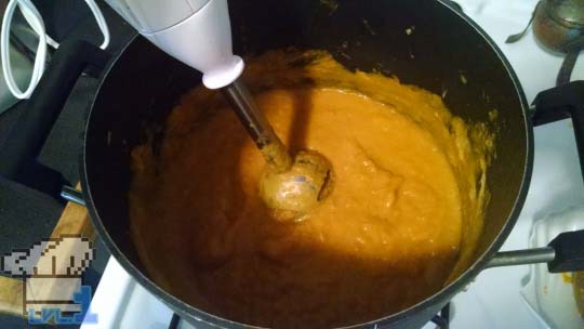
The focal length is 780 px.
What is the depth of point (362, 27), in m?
0.913
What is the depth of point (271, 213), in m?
0.905
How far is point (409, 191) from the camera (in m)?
0.918
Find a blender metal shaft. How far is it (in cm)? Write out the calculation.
Position in the image: (257, 126)
Edge pixels: (230, 83), (286, 170)
Size in pixels = √((286 - 230)² + (170 - 83)²) = 103 px
True size ≈ 10.5 cm
Distance = focal length × true size / size in pixels = 780 × 10.5 / 103 = 79.5 cm
